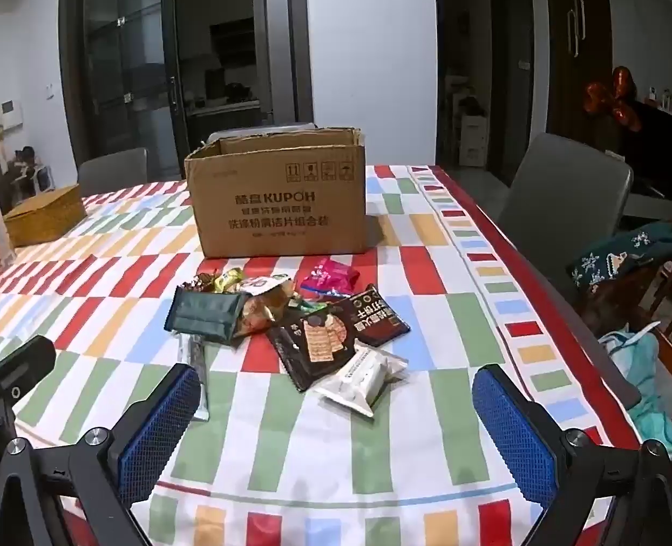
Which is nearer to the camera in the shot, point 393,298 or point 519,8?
point 393,298

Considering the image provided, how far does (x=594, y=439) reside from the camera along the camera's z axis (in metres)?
0.18

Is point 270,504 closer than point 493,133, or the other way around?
point 270,504

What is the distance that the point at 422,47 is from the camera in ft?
4.10

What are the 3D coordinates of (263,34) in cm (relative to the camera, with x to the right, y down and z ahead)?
(-39.4, -129.2, 144.0)

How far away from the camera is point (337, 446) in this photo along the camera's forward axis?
22.2 cm

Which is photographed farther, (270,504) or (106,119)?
(106,119)

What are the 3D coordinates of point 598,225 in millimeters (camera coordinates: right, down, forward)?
(599, -105, 579)

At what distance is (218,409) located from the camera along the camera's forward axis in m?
0.25

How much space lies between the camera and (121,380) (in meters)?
0.27

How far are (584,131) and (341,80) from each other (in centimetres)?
208.1

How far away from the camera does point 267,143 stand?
1.663ft

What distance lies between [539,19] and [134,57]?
2.90 metres

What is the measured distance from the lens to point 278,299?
1.056 feet

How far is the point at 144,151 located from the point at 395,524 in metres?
1.13

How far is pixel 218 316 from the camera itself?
0.32 m

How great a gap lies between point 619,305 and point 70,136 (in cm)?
260.0

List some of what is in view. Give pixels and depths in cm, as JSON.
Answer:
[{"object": "table", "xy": [440, 435], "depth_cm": 22.3}]
